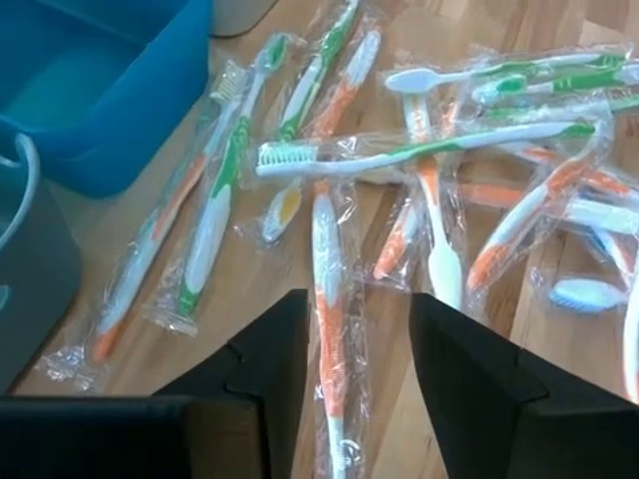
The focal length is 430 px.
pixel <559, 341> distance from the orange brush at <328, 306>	0.124 m
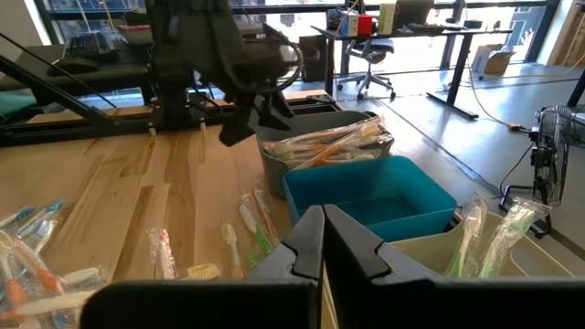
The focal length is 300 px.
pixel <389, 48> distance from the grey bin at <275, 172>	3.073 m
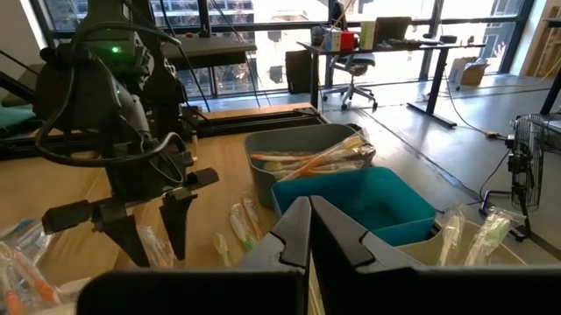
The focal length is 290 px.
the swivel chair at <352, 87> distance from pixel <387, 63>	0.765 m
